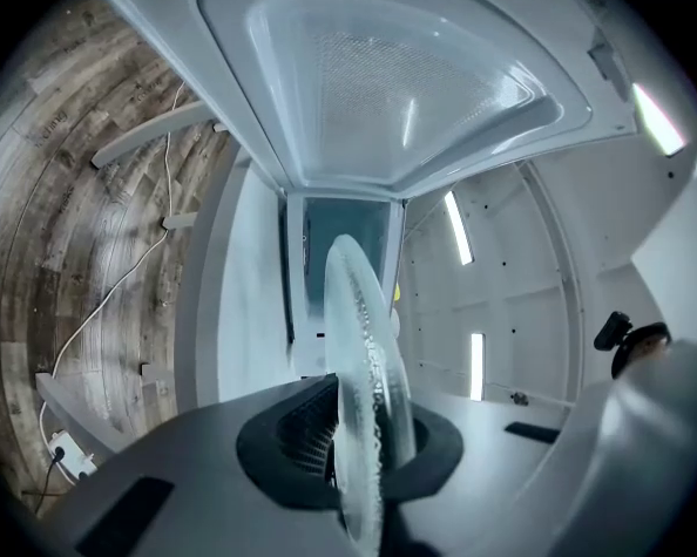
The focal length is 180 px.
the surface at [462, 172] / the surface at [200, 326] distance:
310 millimeters
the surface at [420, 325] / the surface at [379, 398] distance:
5082 millimeters
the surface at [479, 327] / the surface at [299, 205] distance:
3762 millimeters
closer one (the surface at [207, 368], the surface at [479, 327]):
The surface at [207, 368]
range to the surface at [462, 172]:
164 millimeters
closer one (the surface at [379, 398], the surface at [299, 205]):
The surface at [379, 398]
